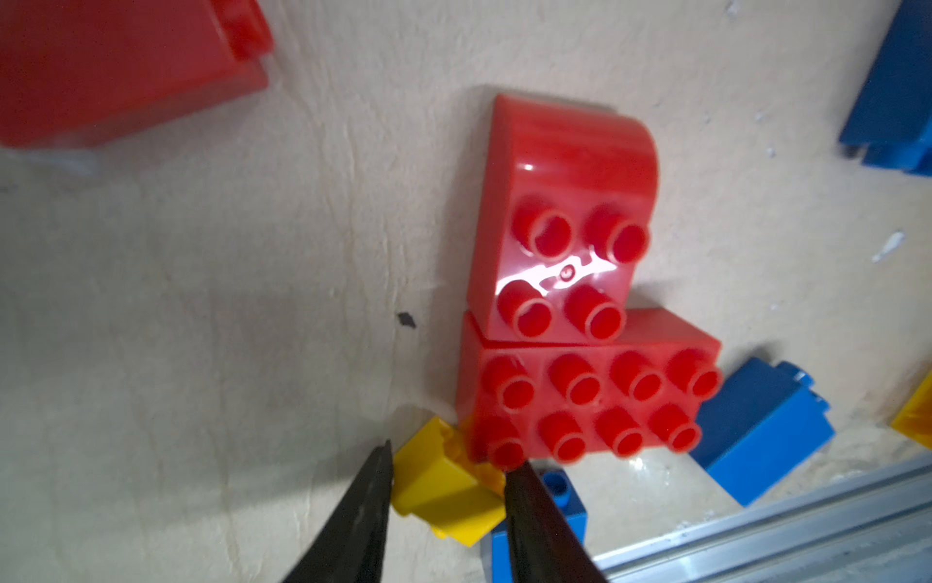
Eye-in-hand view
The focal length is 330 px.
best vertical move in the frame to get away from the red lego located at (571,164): down
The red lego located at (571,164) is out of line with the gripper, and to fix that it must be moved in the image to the left.
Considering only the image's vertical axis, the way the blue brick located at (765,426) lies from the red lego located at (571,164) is down.
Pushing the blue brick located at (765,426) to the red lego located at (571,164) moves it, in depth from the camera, closer
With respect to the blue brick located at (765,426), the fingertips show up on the left side of the frame.
